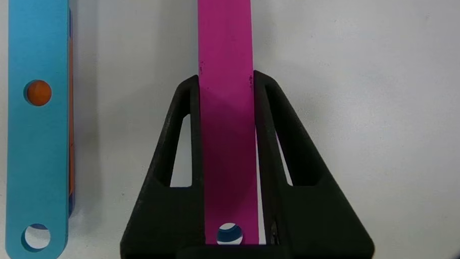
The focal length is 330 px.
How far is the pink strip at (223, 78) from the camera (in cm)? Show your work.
Real size: about 2.1 cm
Edges: (198, 80), (253, 77)
Size in the image = sqrt((253 - 198)^2 + (80 - 77)^2) = 55 px
Depth = focal length * real size / size in the image = 330 * 2.1 / 55 = 12.6 cm
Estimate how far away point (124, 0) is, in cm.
13.3
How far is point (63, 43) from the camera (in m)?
0.119
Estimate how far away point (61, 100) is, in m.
0.118
